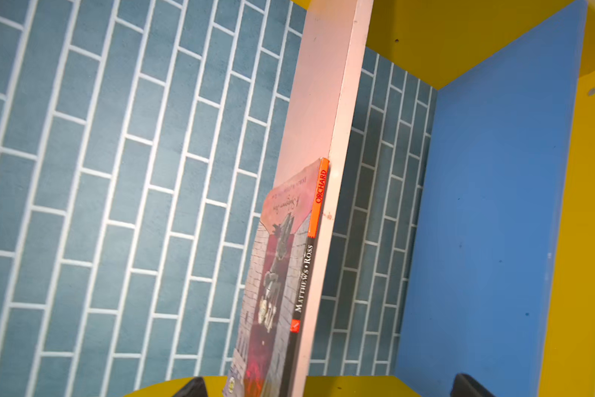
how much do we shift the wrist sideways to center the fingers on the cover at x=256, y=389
left 5.0cm
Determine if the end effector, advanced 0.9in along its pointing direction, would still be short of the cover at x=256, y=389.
yes
